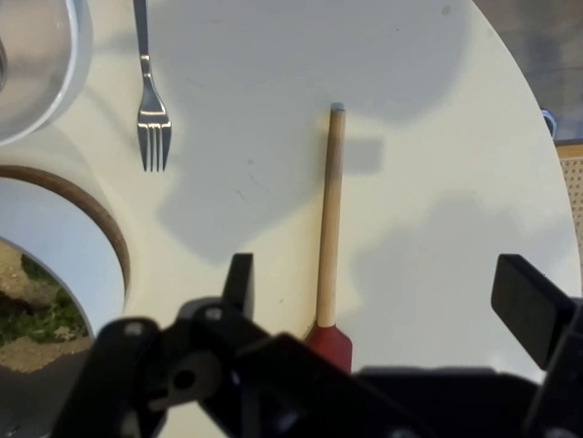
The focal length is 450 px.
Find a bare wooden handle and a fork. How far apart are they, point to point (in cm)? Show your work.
Bare wooden handle: pixel (333, 177), depth ~ 40.2 cm
Fork: pixel (155, 128), depth ~ 37.5 cm
Difference in the image plane ~ 15.7 cm
Depth difference = 40.2 - 37.5 = 2.7 cm
Total distance = sqrt(difference in the image plane**2 + depth difference**2) = sqrt(15.7**2 + 2.7**2) = 15.9 cm
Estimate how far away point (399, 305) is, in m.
0.469
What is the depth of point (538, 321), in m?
0.131
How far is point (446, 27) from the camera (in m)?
0.371
